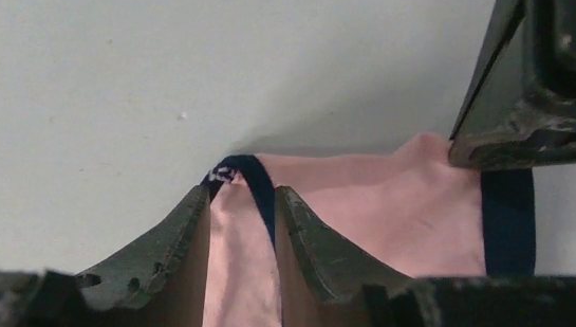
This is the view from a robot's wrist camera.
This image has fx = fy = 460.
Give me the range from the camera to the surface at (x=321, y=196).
Roughly 17.0 centimetres.
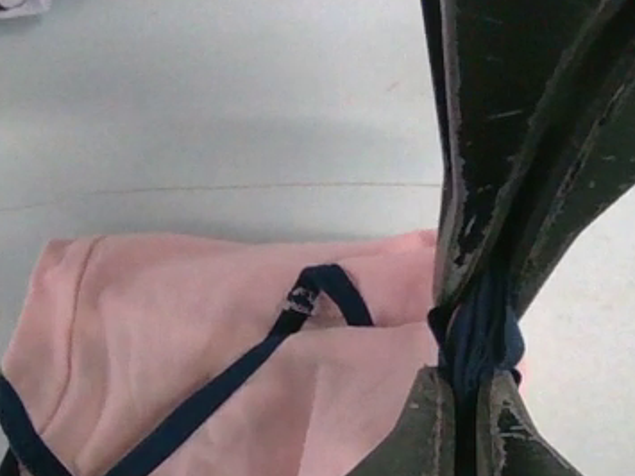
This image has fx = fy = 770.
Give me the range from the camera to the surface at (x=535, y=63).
Roughly 9.9 centimetres.
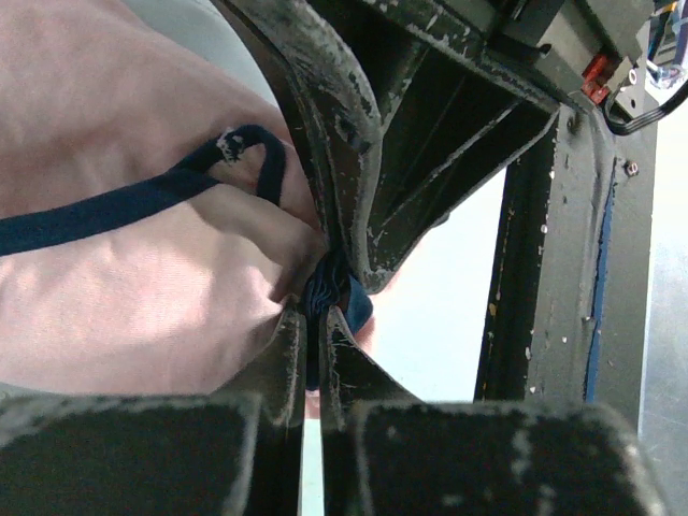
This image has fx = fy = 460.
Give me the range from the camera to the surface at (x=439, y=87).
Roughly 11.4 centimetres.
